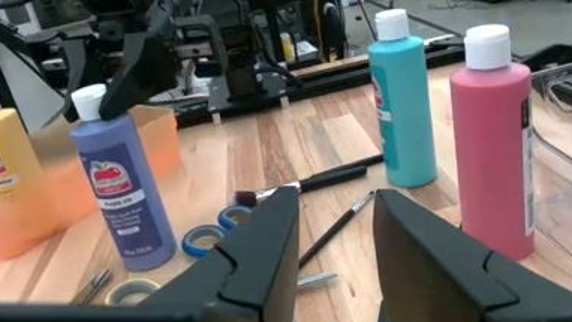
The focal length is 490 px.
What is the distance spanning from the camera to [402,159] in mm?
448

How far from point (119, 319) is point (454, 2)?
536.0cm

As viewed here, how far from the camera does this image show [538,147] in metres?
0.472

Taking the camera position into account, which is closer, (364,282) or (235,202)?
(364,282)

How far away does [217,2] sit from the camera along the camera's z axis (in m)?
0.680

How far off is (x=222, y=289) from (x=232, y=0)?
66.6cm

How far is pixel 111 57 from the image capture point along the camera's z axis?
1.408 ft

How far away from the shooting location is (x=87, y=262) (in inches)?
18.40

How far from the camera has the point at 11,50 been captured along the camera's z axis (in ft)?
2.306

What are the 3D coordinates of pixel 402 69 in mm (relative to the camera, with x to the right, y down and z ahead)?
(98, -78, 407)

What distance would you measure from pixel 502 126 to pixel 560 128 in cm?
24.7

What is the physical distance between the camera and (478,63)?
29.9cm

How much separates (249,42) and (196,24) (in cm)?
31.7

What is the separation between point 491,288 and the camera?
63mm

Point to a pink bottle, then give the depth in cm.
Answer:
[490, 143], 30.7 cm

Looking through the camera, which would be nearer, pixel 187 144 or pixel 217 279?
pixel 217 279

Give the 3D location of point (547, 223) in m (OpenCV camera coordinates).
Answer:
(0.200, 0.048, 0.372)

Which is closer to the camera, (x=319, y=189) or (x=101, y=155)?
(x=101, y=155)

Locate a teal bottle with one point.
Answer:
(405, 101)
